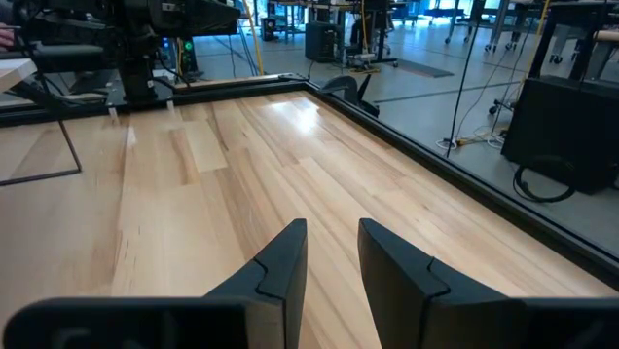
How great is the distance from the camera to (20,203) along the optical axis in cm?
36.5

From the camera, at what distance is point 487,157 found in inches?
93.34

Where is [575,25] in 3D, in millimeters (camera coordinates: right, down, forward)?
(1728, -964, 2036)

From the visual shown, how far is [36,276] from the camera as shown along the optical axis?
27.1 centimetres

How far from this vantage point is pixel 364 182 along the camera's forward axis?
0.42 meters

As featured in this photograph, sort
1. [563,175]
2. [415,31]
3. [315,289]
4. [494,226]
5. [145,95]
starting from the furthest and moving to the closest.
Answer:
[415,31], [563,175], [145,95], [494,226], [315,289]

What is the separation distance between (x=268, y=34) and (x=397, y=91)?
2.61m

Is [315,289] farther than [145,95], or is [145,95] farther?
[145,95]

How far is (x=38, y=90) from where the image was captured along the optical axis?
0.56m

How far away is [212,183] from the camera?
1.338 feet

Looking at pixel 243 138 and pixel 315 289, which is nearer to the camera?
pixel 315 289

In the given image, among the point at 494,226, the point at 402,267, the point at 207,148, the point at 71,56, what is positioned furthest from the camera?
the point at 71,56

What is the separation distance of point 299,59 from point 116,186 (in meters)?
4.19

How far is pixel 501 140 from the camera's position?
8.620 ft

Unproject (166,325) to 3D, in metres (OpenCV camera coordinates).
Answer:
(-0.016, 0.017, 0.035)

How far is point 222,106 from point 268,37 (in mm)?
4973

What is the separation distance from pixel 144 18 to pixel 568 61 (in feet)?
10.78

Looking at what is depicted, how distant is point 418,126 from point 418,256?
116.86 inches

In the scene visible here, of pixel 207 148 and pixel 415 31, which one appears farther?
pixel 415 31

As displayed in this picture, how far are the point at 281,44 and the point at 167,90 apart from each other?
188.75 inches

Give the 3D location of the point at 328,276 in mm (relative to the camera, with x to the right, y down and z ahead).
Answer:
(17, 90, 278)

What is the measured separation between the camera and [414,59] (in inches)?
177.72

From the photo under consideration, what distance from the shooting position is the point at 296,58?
4.34 m
